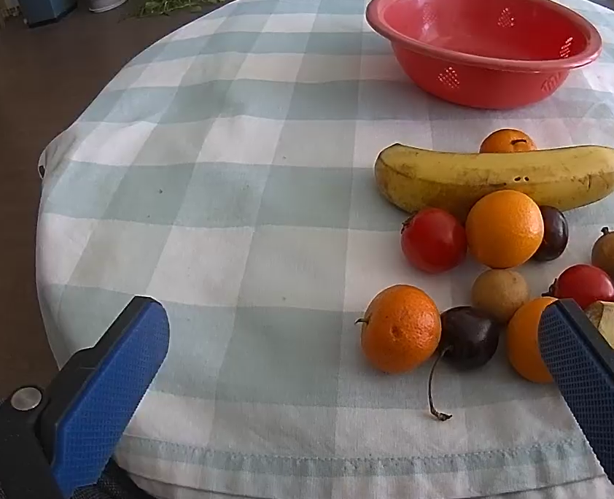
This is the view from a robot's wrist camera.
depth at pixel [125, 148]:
33 centimetres
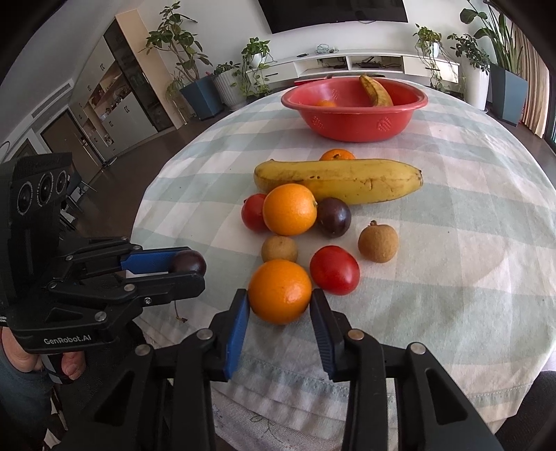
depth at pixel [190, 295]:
13 centimetres
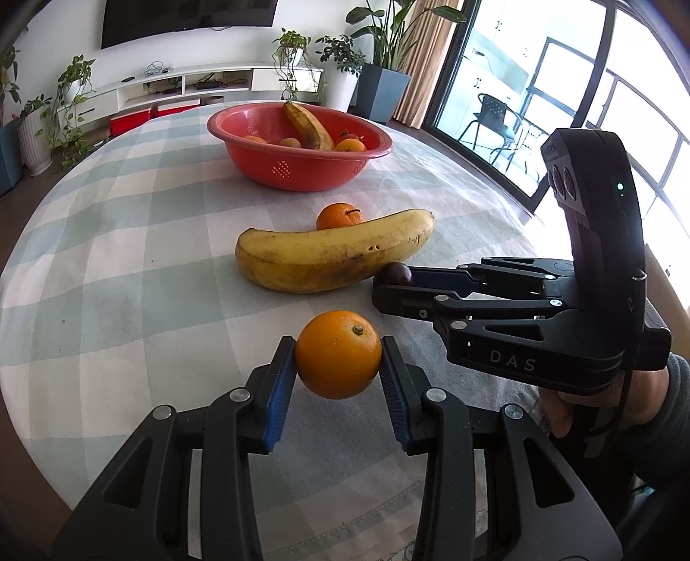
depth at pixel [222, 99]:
153 centimetres
